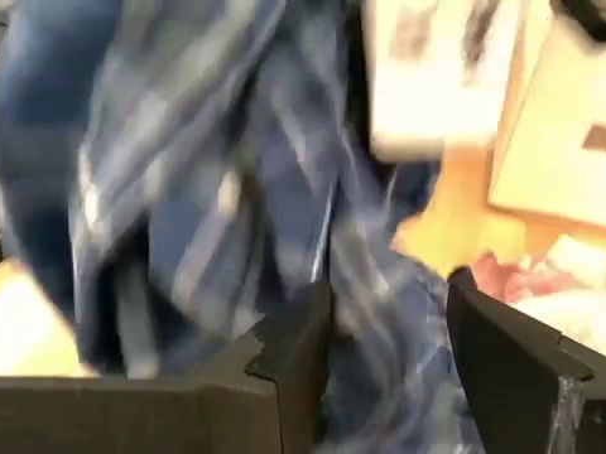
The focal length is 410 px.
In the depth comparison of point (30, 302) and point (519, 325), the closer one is point (519, 325).
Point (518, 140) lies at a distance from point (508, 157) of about 1.9 centimetres.
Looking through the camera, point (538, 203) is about 40.5 centimetres away.
